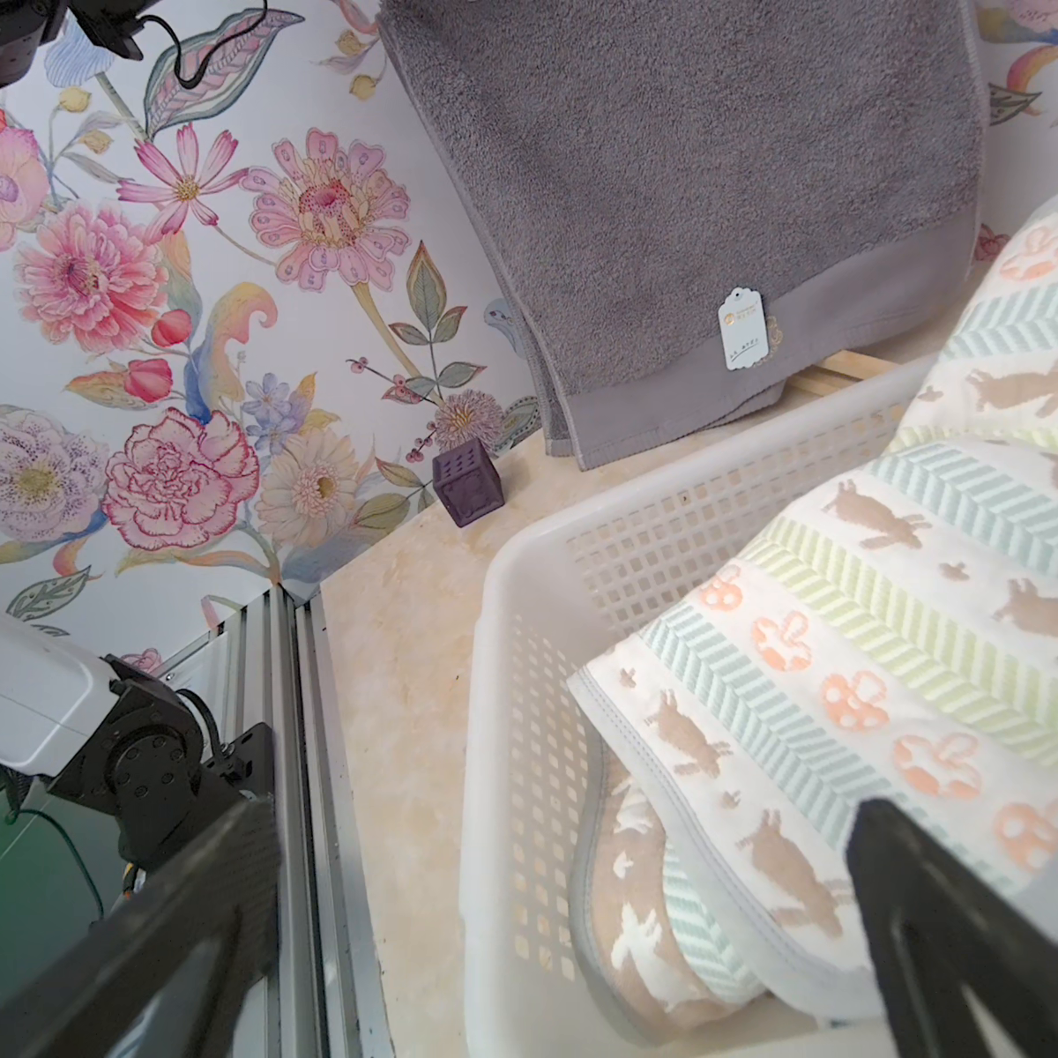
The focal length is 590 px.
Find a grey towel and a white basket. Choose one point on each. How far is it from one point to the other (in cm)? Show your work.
Grey towel: at (682, 152), depth: about 47.2 cm
White basket: at (607, 563), depth: about 37.2 cm
Gap across the image: about 30.5 cm
Depth gap = 47.2 - 37.2 = 10.0 cm
Total distance = sqrt(gap across the image^2 + depth gap^2) = sqrt(30.5^2 + 10.0^2) = 32.1 cm
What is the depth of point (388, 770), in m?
0.426
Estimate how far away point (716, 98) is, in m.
0.442
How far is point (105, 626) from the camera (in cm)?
64.7
